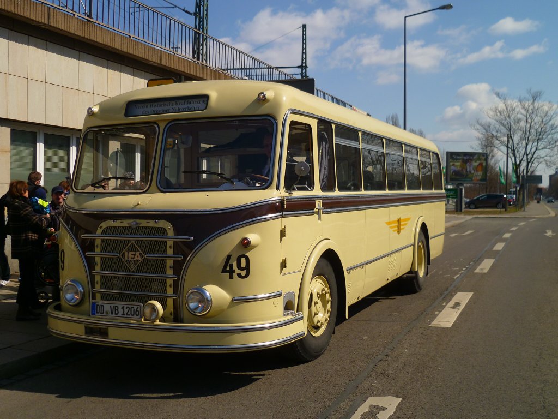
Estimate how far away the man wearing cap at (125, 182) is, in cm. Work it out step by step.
Edge pixels: (126, 171), (126, 190)
Physical size ≈ 18.1 cm
Size in the image = 190 - 171 = 19 px
Focal length ≈ 590 px
Distance from the camera = focal length × physical size / size in the image = 590 × 18.1 / 19 = 562.1 cm
